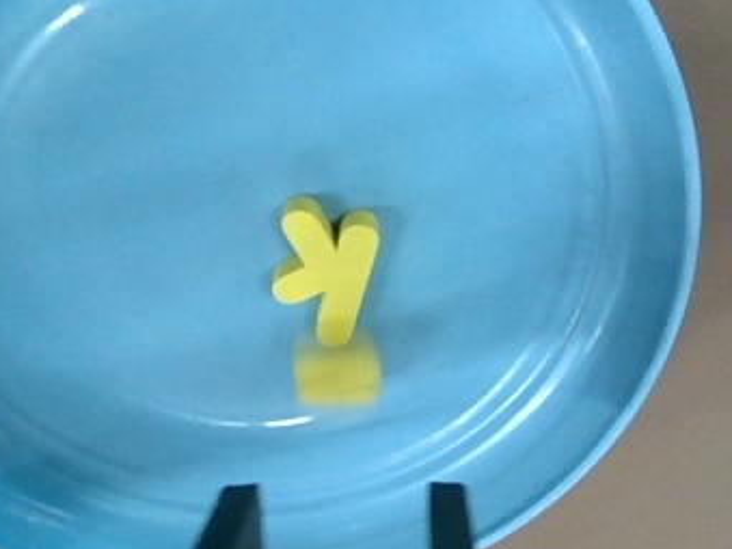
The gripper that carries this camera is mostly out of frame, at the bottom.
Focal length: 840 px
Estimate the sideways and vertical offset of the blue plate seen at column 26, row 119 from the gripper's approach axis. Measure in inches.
Move the gripper 2.6 inches left and 3.2 inches up.
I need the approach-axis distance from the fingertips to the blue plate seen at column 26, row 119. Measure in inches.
That'd be 0.7 inches.
